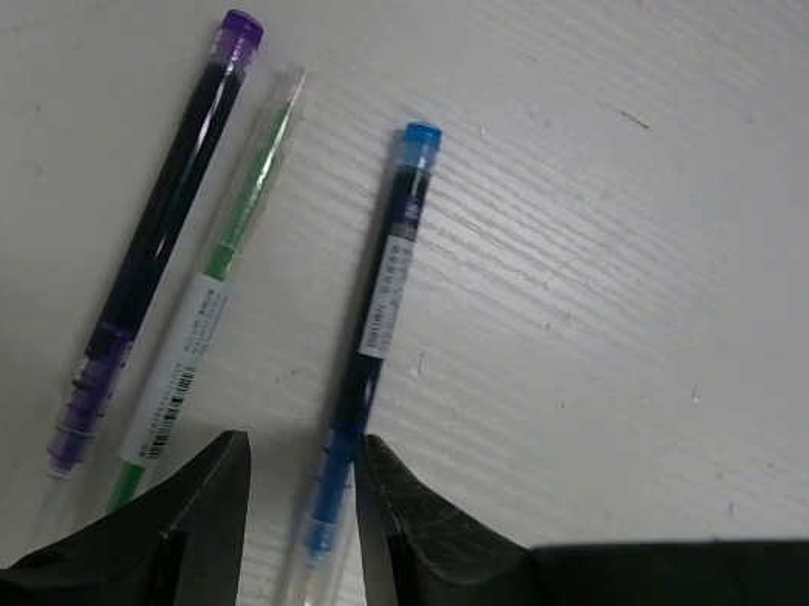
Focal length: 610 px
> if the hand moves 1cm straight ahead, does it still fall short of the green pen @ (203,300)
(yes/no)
yes
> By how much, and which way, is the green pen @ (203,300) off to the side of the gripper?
2.2cm to the left
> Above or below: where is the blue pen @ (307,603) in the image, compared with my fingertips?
below
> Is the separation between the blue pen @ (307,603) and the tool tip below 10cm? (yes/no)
yes
